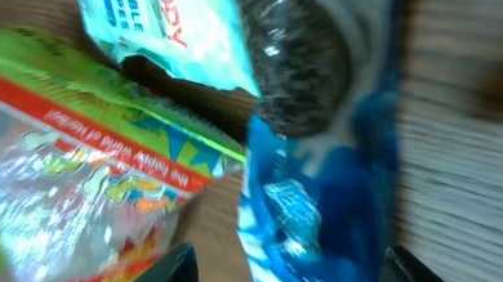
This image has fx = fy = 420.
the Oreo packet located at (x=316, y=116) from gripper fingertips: 4cm
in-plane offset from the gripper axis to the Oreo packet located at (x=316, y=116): 1cm to the right / 3cm up
